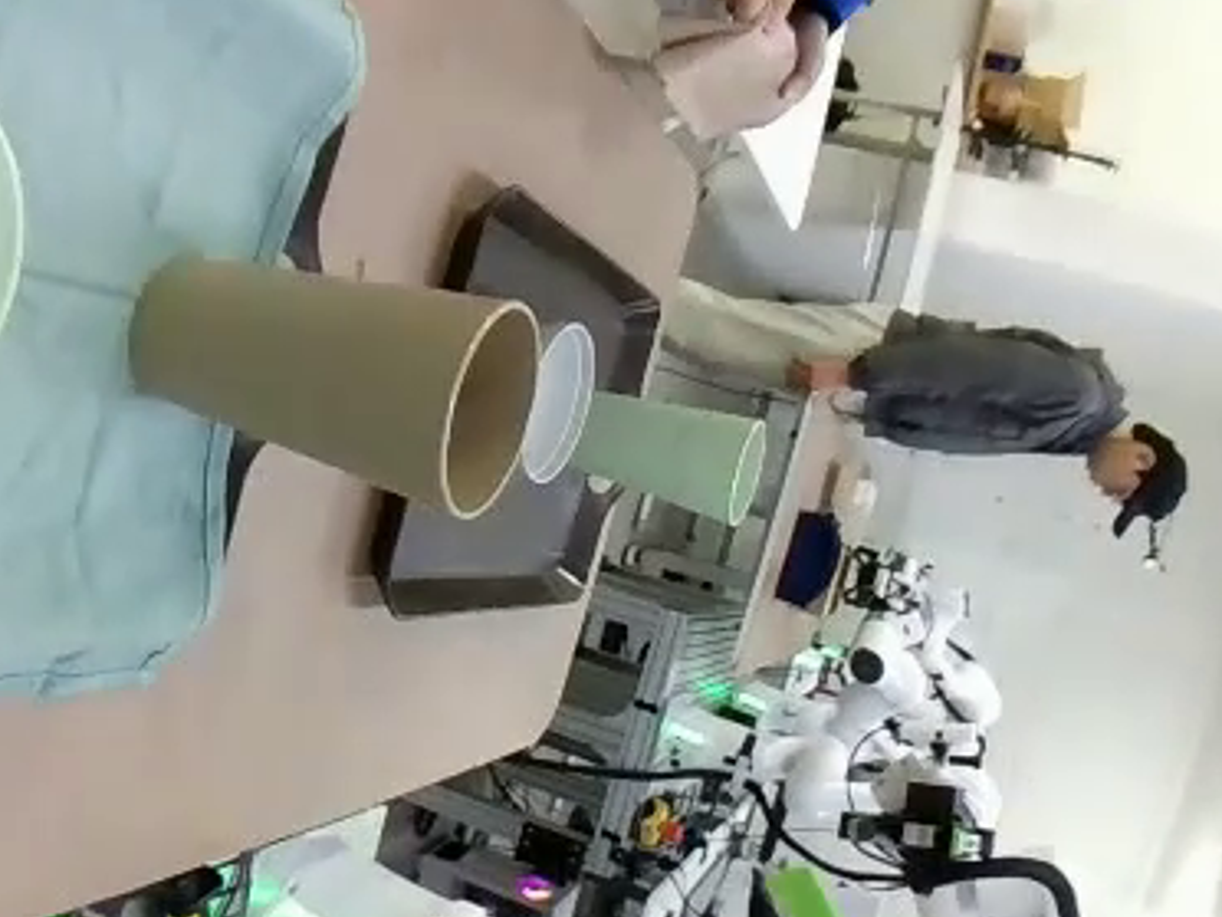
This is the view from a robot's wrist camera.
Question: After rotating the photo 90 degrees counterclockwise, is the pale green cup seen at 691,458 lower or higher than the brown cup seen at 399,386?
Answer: higher

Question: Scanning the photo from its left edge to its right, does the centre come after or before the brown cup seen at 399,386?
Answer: after

